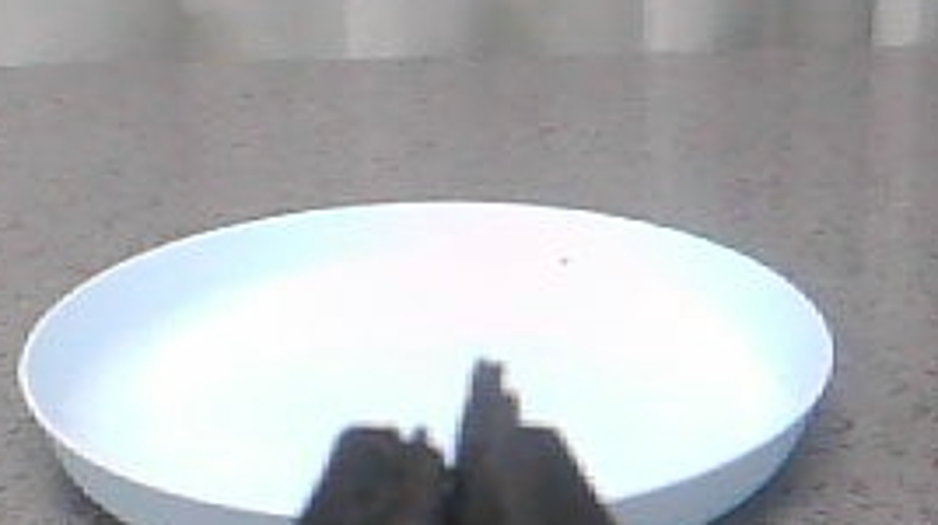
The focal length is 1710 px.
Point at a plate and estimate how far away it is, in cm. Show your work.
Location: (194, 376)
Opposite edges: (27, 400), (831, 357)
Size in pixels = √((831 − 27)² + (400 − 357)²) = 805 px
Physical size ≈ 17.7 cm
Distance = focal length × physical size / size in pixels = 1710 × 17.7 / 805 = 37.6 cm
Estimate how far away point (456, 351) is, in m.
0.43
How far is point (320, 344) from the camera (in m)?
0.44
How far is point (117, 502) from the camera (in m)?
0.34
